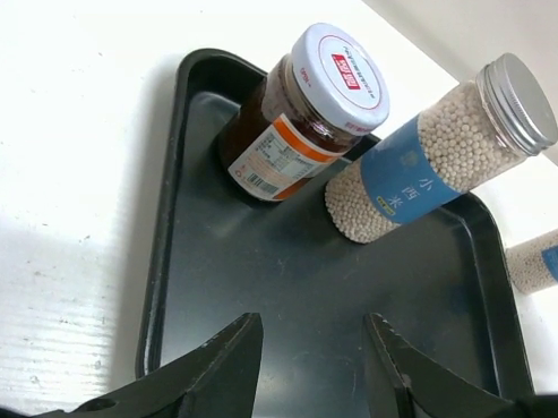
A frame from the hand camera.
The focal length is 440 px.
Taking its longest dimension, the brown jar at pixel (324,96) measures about 10.4 cm.
